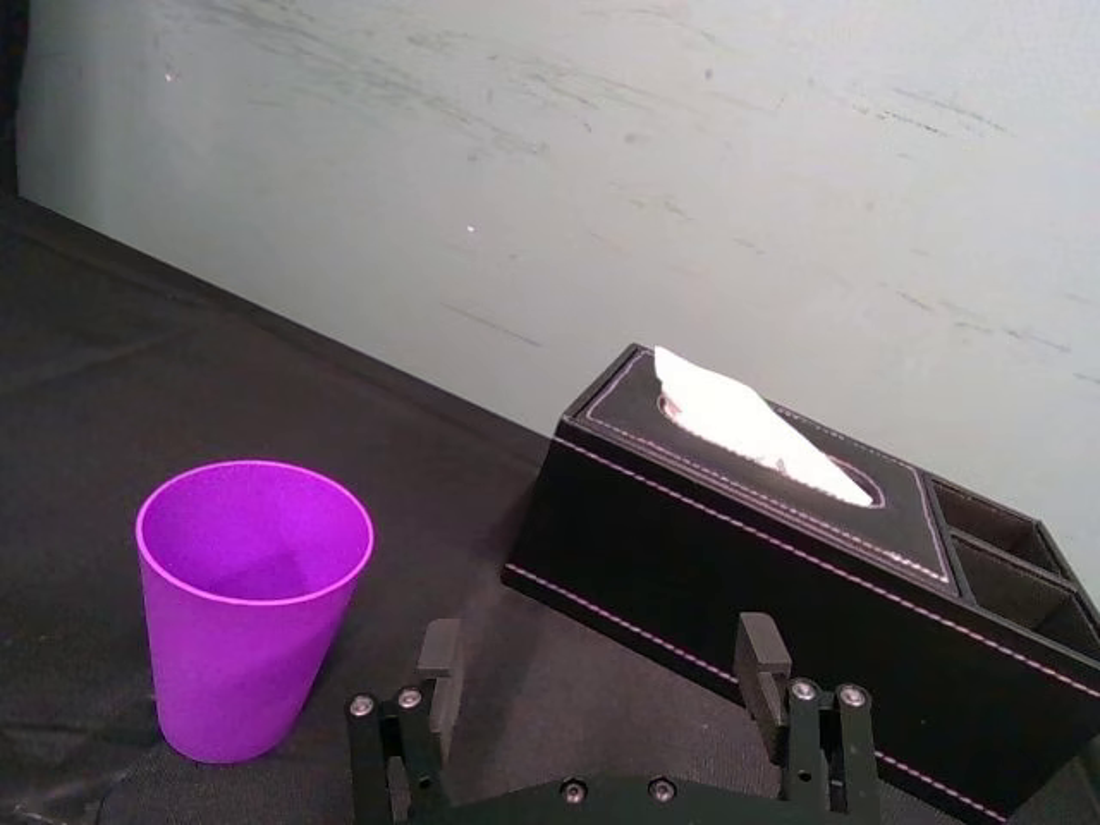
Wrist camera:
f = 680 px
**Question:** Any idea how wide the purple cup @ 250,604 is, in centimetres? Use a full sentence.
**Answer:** The span of the purple cup @ 250,604 from edge to edge is 5.5cm.

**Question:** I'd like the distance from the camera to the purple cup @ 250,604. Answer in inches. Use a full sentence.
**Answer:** The purple cup @ 250,604 is at a depth of 6.7in.

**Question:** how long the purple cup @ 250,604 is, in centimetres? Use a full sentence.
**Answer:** The actual length of the purple cup @ 250,604 is close to 9.3cm.

